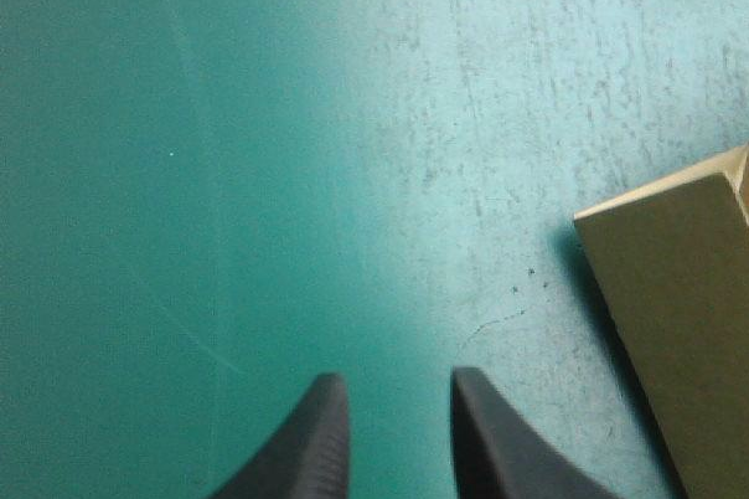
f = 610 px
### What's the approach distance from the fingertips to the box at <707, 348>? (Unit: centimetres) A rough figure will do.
14

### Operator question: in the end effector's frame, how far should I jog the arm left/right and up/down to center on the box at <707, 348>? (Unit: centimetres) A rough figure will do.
right: 14 / down: 6

